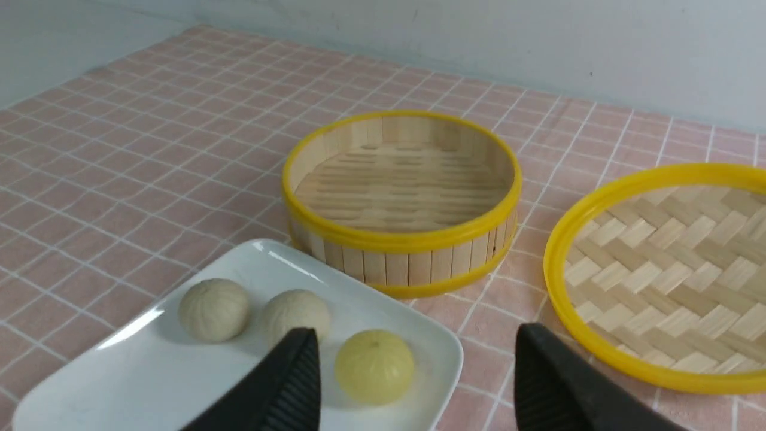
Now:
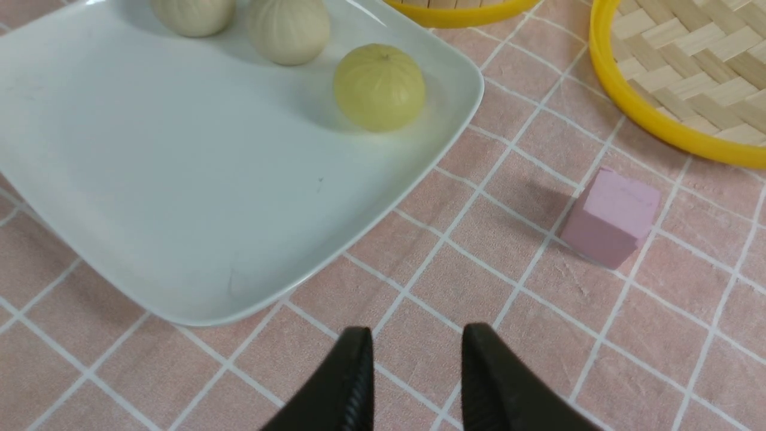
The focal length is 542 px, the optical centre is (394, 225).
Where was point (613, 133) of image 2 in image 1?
hidden
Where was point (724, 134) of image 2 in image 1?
[681, 363]
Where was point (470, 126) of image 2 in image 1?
[459, 385]
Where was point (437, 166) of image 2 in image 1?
[436, 429]
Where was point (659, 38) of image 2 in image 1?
[607, 280]
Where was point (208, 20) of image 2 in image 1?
[228, 328]
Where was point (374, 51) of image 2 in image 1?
[366, 339]
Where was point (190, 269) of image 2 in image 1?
out of view
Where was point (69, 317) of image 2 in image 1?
out of view
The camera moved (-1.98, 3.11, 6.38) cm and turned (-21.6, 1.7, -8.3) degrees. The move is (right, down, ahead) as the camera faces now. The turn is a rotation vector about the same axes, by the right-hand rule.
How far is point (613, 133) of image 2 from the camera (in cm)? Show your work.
Same point in image 1: hidden, so can't triangulate
Depth by eye ≈ 34.8 cm
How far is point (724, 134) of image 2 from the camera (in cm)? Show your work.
Same point in image 1: (681, 363)
Lens distortion: small
Corrected for the turn = (681, 363) rotated by (21.6, -1.7, 8.3) degrees = (644, 193)
Disparity in x = 644 - 724 = -80 px
Pixels from centre = 644 - 394 = 250 px
Depth = (focal length * move right - pixels from centre * move ahead) / disparity = (542 * (-1.98) - 250 * 6.38) / (-80) = (-1073.16 - 1595) / (-80) = -2668.16 / (-80) = 33.4 cm
